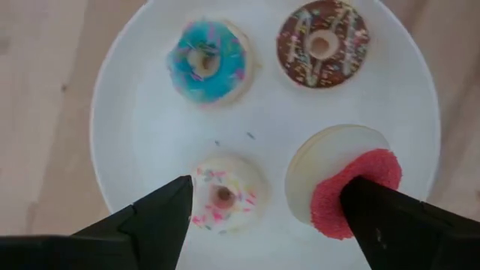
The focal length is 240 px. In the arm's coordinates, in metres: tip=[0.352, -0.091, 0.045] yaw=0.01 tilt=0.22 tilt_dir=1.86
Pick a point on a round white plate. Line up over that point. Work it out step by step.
Round white plate: at (127, 112)
Where the gripper would land: (262, 155)
Gap right in the image ≈ -0.086 m
Gap up in the image ≈ 0.029 m
Image right, in the arm's axes = (cos(yaw), sin(yaw)) = (cos(0.01), sin(0.01)) = (1.000, 0.010)
Image up, in the arm's axes = (-sin(yaw), cos(yaw)) = (-0.010, 1.000)
Move = gap right × image right + gap up × image up = -0.086 × (1.000, 0.010) + 0.029 × (-0.010, 1.000) = (-0.086, 0.028) m
New position = tip + move = (0.352, -0.091) + (-0.086, 0.028) = (0.266, -0.063) m
Distance to move = √((-0.086)² + 0.028²) = 0.090 m
Lined up to begin with (within 0.02 m)? 0.090 ≥ 0.02, so no
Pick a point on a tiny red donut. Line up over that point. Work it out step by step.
Tiny red donut: at (328, 202)
Where the gripper would land: (262, 155)
Gap right in the image ≈ 0.026 m
Gap up in the image ≈ -0.007 m
Image right, in the arm's axes = (cos(yaw), sin(yaw)) = (cos(0.01), sin(0.01)) = (1.000, 0.010)
Image up, in the arm's axes = (-sin(yaw), cos(yaw)) = (-0.010, 1.000)
Move = gap right × image right + gap up × image up = 0.026 × (1.000, 0.010) + (-0.007) × (-0.010, 1.000) = (0.026, -0.007) m
New position = tip + move = (0.352, -0.091) + (0.026, -0.007) = (0.378, -0.098) m
Distance to move = √(0.026² + (-0.007)²) = 0.027 m
Lined up to begin with (within 0.02 m)? 0.027 ≥ 0.02, so no
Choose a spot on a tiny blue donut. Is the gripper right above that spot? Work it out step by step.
Tiny blue donut: at (206, 64)
Where the gripper would land: (262, 155)
Gap right in the image ≈ -0.033 m
Gap up in the image ≈ 0.056 m
Image right, in the arm's axes = (cos(yaw), sin(yaw)) = (cos(0.01), sin(0.01)) = (1.000, 0.010)
Image up, in the arm's axes = (-sin(yaw), cos(yaw)) = (-0.010, 1.000)
Move = gap right × image right + gap up × image up = -0.033 × (1.000, 0.010) + 0.056 × (-0.010, 1.000) = (-0.034, 0.056) m
New position = tip + move = (0.352, -0.091) + (-0.034, 0.056) = (0.318, -0.035) m
Distance to move = √((-0.034)² + 0.056²) = 0.066 m
Lined up (within 0.02 m)? 0.066 ≥ 0.02, so no
